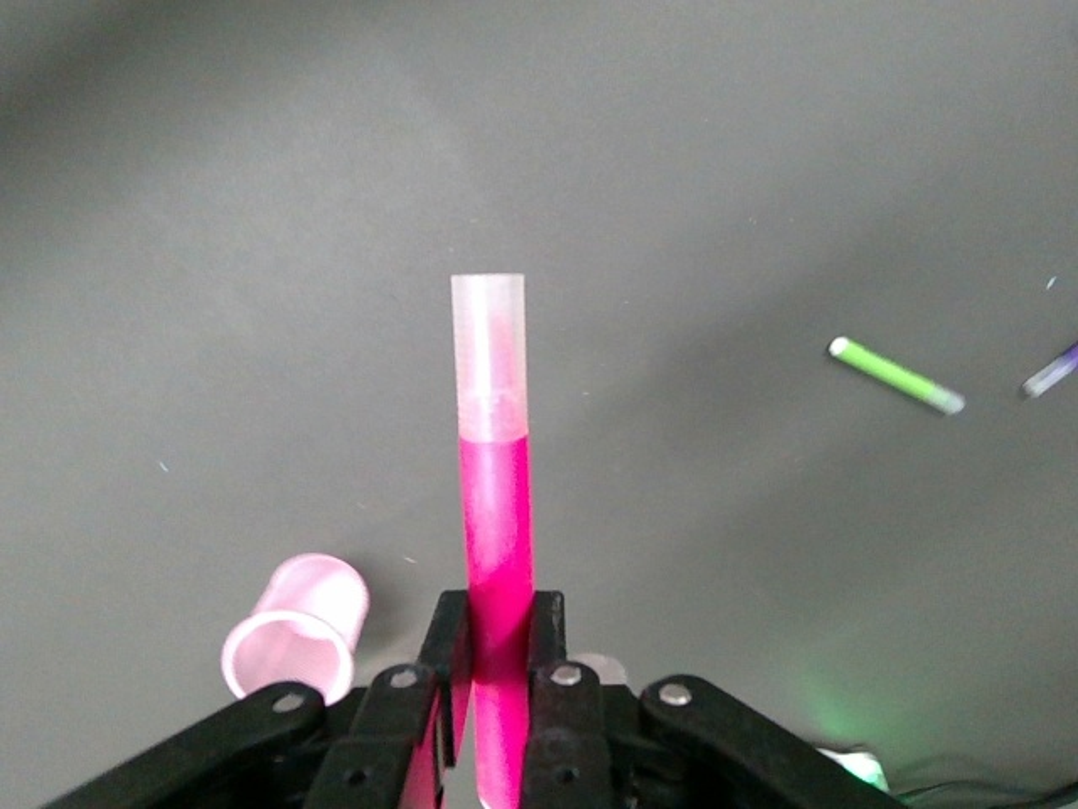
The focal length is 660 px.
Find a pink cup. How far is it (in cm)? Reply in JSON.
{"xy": [300, 605], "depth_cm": 49.5}
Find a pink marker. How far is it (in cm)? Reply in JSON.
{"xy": [489, 302], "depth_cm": 13.5}
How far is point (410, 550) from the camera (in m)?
0.563
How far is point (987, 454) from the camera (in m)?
0.584
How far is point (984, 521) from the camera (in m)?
0.602
